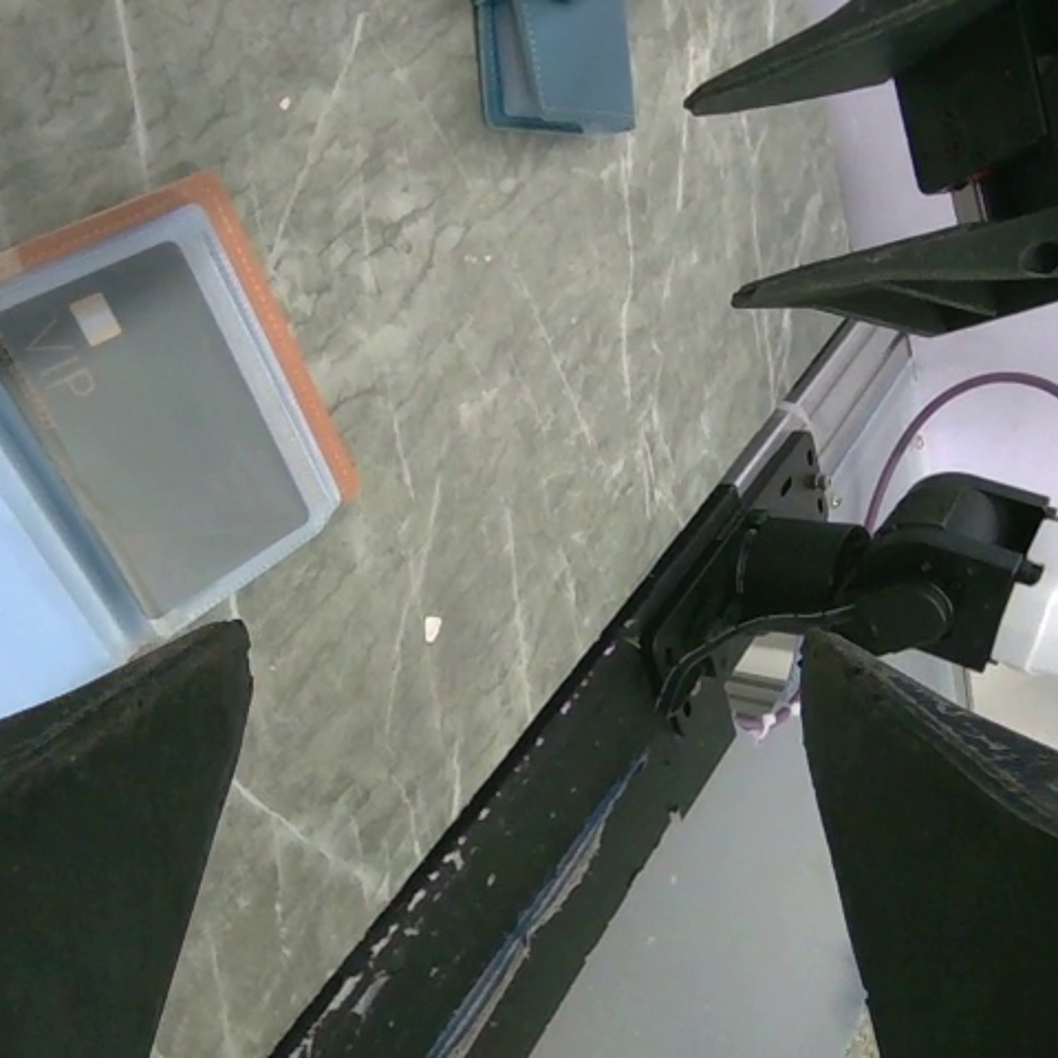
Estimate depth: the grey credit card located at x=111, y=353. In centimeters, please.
23.5cm.
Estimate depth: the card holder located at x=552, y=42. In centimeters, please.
34.3cm.
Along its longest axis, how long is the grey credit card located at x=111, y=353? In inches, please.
3.3in.
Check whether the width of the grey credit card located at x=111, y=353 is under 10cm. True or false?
True.
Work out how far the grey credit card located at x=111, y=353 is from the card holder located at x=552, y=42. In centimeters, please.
20.3cm.
